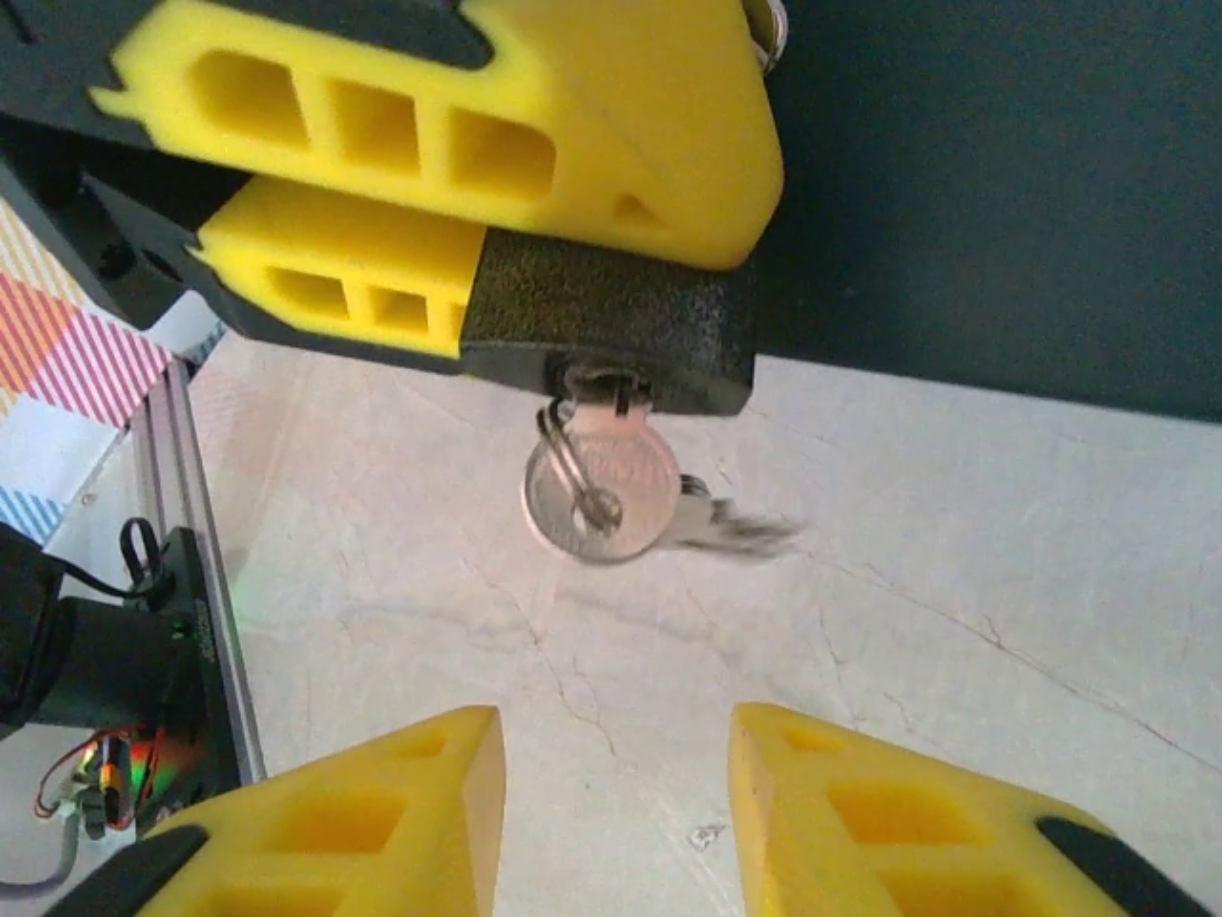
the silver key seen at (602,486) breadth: 18 mm
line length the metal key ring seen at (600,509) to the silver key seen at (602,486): 3 mm
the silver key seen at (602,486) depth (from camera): 85 mm
